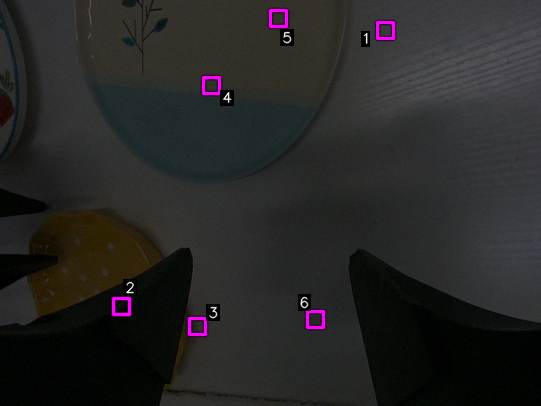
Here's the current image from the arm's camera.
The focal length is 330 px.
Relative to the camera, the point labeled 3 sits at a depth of 29.8 centimeters.
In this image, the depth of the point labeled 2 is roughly 8.3 centimeters.
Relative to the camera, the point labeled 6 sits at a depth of 24.8 centimeters.
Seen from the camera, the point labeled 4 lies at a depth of 22.8 centimeters.
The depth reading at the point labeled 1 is 18.3 centimeters.
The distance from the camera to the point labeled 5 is 20.0 centimeters.
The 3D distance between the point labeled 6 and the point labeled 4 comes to 18.5 centimeters.
